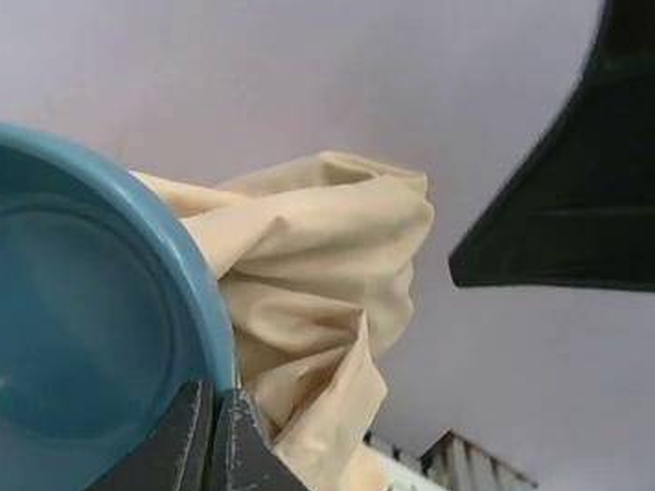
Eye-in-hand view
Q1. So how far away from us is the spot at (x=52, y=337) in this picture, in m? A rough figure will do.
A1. 0.17m

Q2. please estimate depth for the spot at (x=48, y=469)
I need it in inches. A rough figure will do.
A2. 7in

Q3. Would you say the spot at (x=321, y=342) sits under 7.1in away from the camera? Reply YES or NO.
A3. NO

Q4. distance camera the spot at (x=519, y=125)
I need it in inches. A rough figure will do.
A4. 19in

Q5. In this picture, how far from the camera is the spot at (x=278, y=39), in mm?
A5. 447mm

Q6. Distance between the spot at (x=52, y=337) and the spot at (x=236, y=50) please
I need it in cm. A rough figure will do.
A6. 32cm

